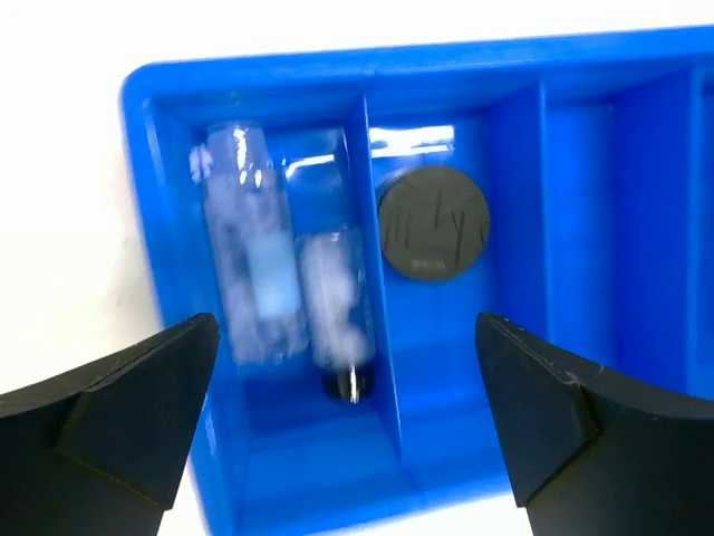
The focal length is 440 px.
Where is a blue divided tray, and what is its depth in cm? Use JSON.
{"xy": [584, 134], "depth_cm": 25.8}
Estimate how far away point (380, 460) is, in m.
0.23
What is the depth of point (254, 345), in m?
0.21
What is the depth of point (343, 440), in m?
0.24
